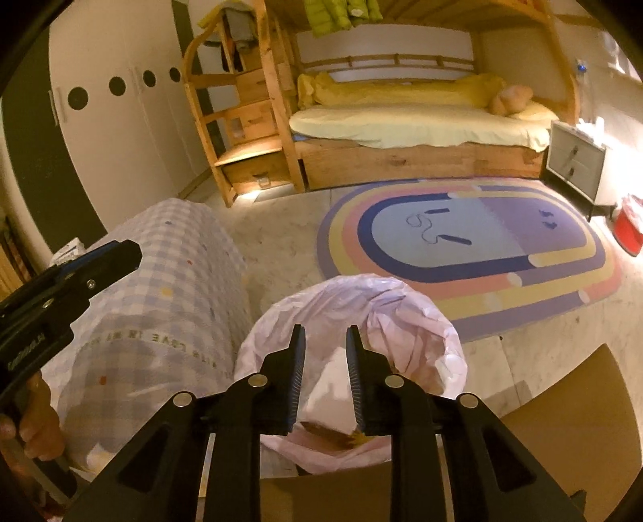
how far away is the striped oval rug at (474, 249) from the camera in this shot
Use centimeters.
approximately 73.4 cm

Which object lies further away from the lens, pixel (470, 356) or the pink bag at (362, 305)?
pixel (470, 356)

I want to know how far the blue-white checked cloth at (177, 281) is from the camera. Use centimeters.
approximately 25.2 cm

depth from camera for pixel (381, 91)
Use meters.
approximately 1.583 m

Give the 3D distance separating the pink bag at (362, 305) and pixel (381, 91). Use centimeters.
approximately 199.8 cm

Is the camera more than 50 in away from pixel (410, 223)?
no

